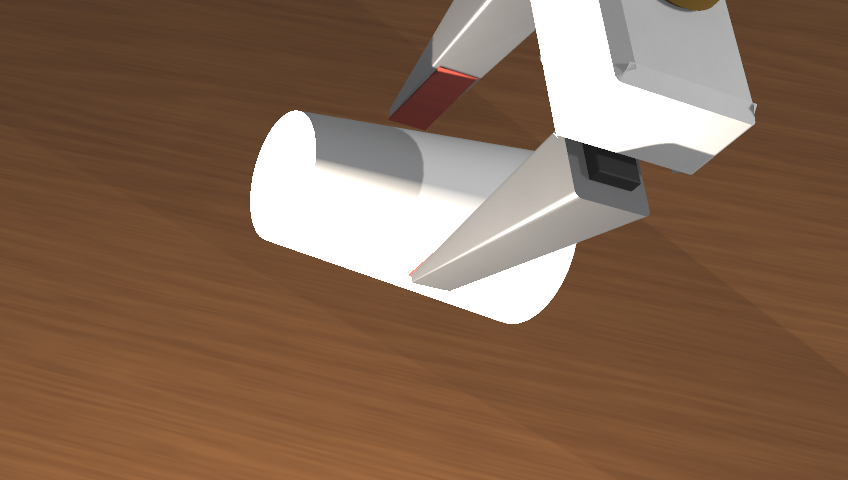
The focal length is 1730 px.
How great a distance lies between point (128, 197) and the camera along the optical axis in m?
1.28

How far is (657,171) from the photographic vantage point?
1295mm

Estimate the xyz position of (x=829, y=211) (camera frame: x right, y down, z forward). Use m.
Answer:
(0.294, -0.021, 1.254)

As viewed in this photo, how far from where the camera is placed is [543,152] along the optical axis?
58.5cm

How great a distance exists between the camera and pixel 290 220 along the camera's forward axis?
64.0cm

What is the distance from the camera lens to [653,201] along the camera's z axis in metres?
1.27

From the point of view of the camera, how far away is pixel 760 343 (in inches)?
45.34

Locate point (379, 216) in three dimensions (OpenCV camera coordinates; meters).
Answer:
(-0.017, -0.009, 0.645)

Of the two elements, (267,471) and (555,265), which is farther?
(267,471)

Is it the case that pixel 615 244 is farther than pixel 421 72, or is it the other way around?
pixel 615 244

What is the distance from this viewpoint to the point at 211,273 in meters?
1.22

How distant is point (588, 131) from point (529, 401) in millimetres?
577

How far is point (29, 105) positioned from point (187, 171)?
162 millimetres

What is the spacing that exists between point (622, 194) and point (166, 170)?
0.78 metres

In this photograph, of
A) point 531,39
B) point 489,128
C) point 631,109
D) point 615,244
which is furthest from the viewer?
point 531,39

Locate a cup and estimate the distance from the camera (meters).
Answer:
(391, 205), 0.646 meters

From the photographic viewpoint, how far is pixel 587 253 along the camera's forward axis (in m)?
1.23

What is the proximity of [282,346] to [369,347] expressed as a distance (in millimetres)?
58
